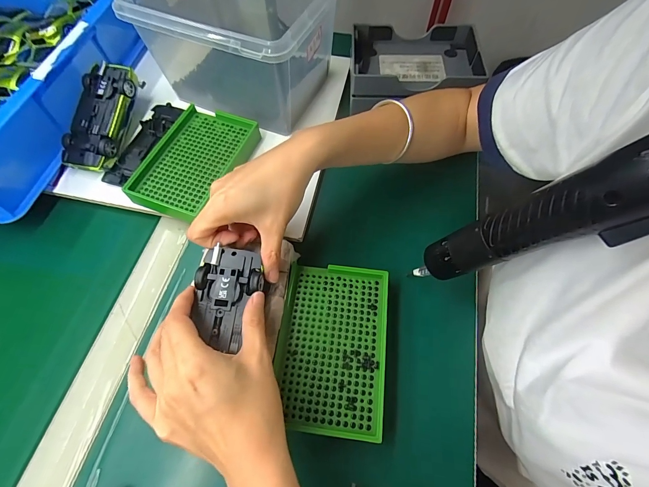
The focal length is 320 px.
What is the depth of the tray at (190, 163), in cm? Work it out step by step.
Opposite edges: (235, 115), (153, 210)
Actual span ≈ 14.2 cm
Span in pixels = √((235 − 153)² + (210 − 115)²) = 125 px
Depth = focal length × actual span ÷ span in pixels = 320 × 14.2 ÷ 125 = 36.4 cm
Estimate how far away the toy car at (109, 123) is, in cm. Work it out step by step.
Opposite edges: (119, 64), (84, 169)
Actual span ≈ 13.0 cm
Span in pixels = √((119 − 84)² + (169 − 64)²) = 111 px
Depth = focal length × actual span ÷ span in pixels = 320 × 13.0 ÷ 111 = 37.5 cm
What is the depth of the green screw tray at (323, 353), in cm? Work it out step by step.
Opposite edges: (334, 264), (327, 435)
Actual span ≈ 14.8 cm
Span in pixels = √((334 − 327)² + (435 − 264)²) = 171 px
Depth = focal length × actual span ÷ span in pixels = 320 × 14.8 ÷ 171 = 27.7 cm
